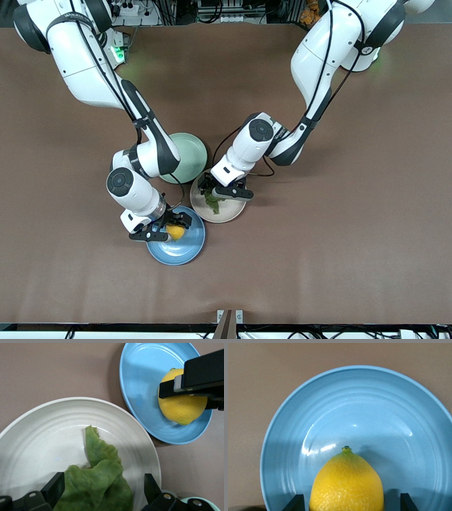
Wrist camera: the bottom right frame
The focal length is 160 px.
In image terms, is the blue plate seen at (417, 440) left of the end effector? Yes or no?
no

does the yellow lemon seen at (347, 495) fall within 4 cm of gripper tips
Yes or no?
no

